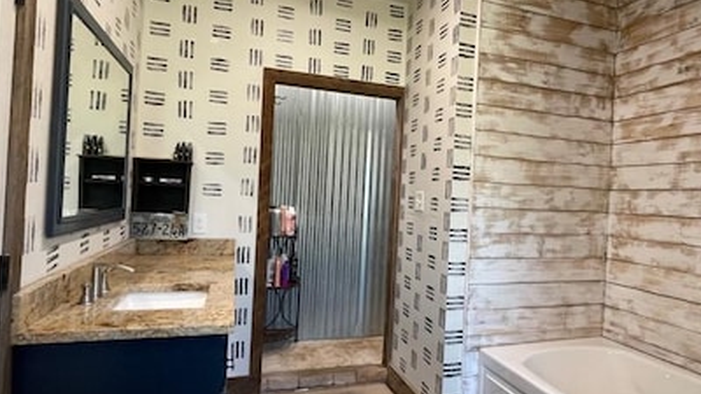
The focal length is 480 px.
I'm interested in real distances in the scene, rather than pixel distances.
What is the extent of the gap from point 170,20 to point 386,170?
1964 millimetres

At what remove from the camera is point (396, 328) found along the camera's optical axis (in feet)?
10.4

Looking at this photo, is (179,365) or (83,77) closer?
(179,365)

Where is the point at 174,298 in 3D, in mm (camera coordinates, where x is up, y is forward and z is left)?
(-422, 2114, 709)

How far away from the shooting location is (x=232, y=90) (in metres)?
3.02

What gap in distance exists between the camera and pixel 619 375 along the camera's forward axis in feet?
7.76

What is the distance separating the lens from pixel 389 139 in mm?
4121

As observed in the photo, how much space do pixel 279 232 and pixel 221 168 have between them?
0.84 m

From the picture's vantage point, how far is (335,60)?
3.14m

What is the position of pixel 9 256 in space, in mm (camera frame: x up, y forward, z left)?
(-149, 1345, 841)

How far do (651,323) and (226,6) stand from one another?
3019 millimetres

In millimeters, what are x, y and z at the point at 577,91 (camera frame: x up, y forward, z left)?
(604, 2561, -1308)

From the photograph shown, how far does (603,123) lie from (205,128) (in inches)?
93.0

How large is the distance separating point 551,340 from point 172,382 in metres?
1.96

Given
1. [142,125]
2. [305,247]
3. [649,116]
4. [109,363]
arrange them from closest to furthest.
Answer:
[109,363] < [649,116] < [142,125] < [305,247]

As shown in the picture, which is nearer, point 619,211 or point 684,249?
point 684,249

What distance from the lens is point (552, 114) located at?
2.52m

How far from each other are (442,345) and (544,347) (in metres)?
0.56

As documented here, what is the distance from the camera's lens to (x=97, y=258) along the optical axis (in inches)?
88.3

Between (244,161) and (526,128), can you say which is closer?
(526,128)

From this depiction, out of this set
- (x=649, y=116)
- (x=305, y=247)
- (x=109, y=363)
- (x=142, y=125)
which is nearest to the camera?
(x=109, y=363)

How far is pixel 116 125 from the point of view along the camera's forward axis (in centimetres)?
236

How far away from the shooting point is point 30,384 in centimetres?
143
